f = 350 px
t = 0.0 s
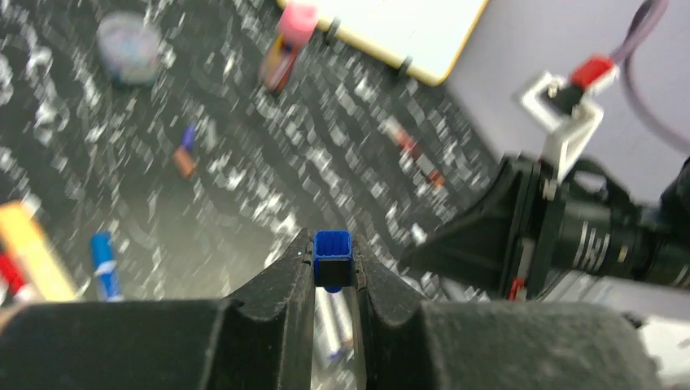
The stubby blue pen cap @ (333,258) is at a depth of 12 cm.
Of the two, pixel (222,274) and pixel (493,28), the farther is pixel (493,28).
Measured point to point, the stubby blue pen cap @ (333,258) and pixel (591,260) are 20 cm apart.
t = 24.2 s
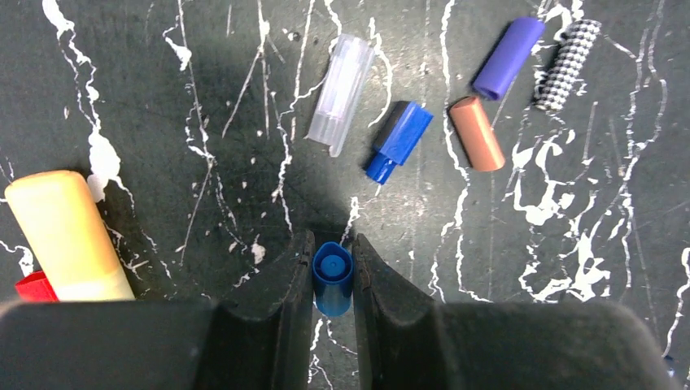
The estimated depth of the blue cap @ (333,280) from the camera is 12 cm.
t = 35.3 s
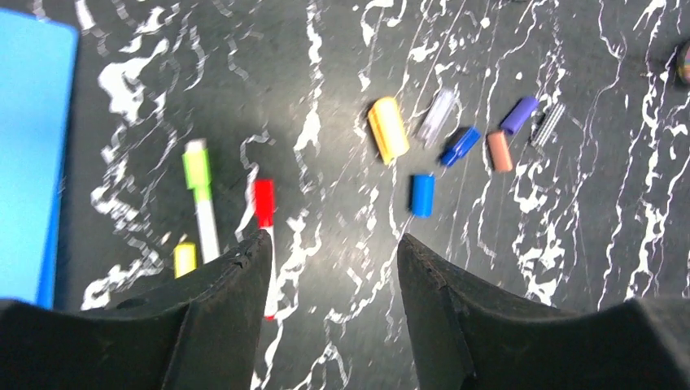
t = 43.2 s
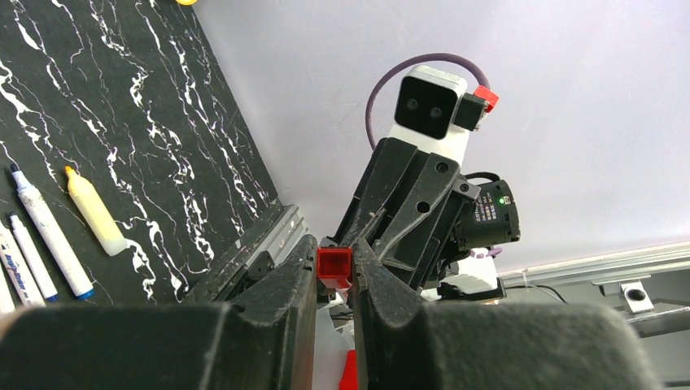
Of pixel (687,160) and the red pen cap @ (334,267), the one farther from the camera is pixel (687,160).
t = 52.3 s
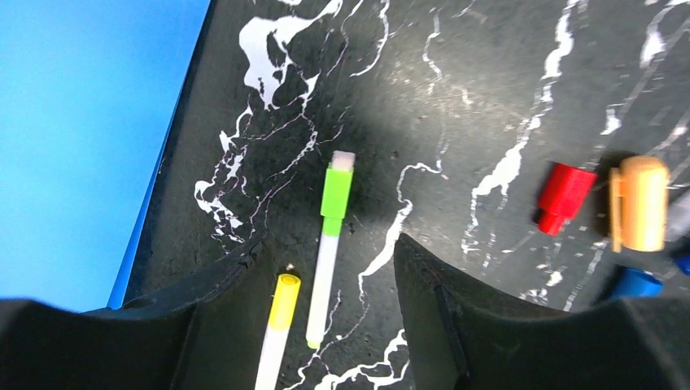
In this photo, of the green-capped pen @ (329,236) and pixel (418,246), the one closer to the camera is pixel (418,246).
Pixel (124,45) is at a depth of 16 cm.
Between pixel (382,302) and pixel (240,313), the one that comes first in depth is pixel (240,313).
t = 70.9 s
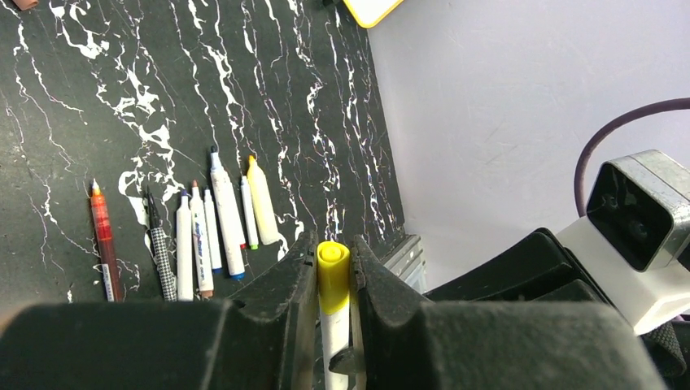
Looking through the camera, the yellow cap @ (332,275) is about 12 cm away.
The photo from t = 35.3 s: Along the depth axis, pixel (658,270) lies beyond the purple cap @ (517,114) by 6 cm.
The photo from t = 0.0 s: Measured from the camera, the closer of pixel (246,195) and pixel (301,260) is pixel (301,260).
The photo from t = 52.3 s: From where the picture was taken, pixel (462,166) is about 17 cm away.
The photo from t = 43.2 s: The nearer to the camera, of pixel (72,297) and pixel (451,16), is pixel (72,297).
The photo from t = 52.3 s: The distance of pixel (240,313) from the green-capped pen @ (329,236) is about 8 cm.
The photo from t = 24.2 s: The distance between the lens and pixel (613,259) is 18 cm.
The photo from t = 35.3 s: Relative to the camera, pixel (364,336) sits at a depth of 29 cm.
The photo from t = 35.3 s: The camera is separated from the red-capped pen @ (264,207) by 25 cm.
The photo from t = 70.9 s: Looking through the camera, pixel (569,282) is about 17 cm away.
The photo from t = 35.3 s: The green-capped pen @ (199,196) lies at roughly 24 cm from the camera.
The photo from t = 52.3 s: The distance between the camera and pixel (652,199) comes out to 15 cm.
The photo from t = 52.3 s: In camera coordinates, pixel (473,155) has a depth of 17 cm.
